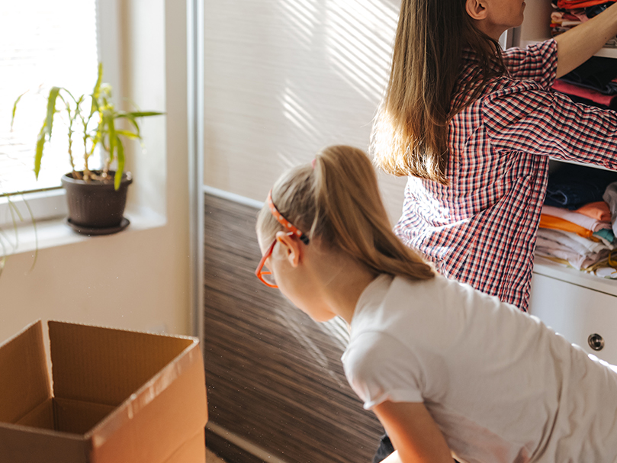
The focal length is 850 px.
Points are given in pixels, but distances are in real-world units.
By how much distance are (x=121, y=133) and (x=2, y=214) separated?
0.48 metres

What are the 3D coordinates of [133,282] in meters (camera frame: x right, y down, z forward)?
(-0.53, 0.15, 2.52)

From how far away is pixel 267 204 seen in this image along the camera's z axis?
1.11 metres

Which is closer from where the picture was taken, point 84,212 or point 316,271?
point 316,271

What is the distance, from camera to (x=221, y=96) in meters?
2.42

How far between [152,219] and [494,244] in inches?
49.9

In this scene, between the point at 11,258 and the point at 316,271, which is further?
the point at 11,258

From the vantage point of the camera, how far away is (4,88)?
2.38 meters

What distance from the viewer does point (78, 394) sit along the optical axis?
1.05 meters

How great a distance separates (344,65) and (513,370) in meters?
1.18

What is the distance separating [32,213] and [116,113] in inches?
15.7

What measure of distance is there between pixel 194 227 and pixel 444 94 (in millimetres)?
1262

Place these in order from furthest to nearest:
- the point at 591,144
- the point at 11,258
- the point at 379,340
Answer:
the point at 11,258, the point at 591,144, the point at 379,340

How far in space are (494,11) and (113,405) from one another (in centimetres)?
101

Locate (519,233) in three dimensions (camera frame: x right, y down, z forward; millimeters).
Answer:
(401, 4, 1636)

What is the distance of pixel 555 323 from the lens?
6.21 feet

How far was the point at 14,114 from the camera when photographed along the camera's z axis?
7.78 feet

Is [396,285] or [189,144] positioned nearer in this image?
[396,285]

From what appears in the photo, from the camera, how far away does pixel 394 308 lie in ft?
3.42

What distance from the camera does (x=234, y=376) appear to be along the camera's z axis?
2602 mm

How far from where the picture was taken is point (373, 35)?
2001 mm

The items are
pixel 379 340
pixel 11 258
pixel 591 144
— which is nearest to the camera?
pixel 379 340

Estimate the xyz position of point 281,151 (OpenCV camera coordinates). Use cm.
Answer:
(-8, -22, 229)
